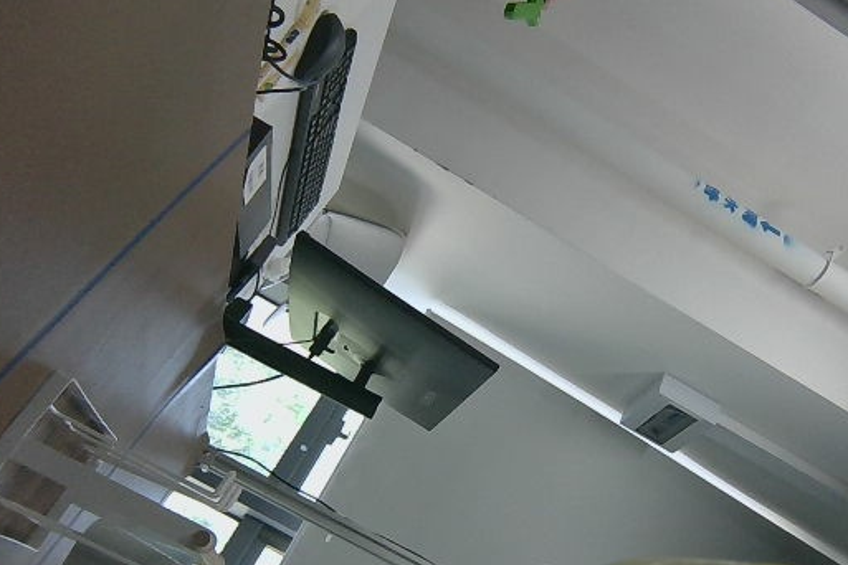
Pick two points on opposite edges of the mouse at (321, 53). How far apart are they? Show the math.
True span ≈ 9.6 cm
Edge pixels: (309, 81), (338, 16)
Apparent span = √((338 − 309)² + (81 − 16)²) = 71 px
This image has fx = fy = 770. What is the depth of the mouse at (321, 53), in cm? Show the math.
Distance from the camera = focal length × true span ÷ apparent span = 770 × 9.6 ÷ 71 = 104.1 cm
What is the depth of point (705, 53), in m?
2.508
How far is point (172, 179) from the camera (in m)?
0.625
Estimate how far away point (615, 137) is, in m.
2.489
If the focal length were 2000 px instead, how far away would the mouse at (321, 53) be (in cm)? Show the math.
Distance from the camera = focal length × true span ÷ apparent span = 2000 × 9.6 ÷ 71 = 270.4 cm
